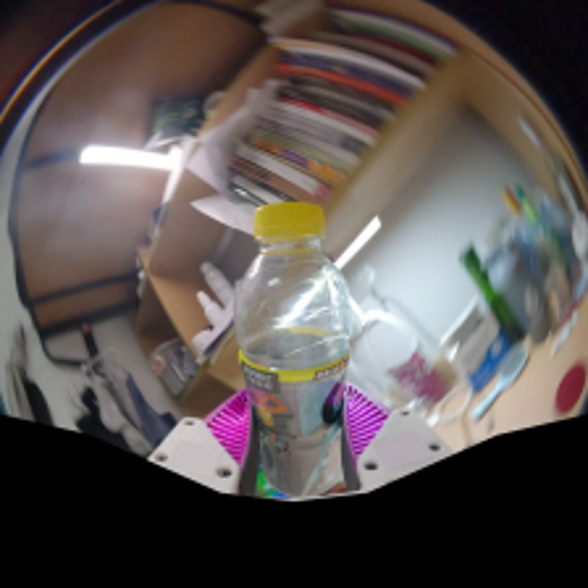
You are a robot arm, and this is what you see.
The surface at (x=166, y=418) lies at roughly 621 millimeters from the camera.
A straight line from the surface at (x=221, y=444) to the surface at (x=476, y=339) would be 465 millimeters long.
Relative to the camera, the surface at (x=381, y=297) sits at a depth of 672 millimeters.
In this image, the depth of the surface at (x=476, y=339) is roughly 334 millimeters.
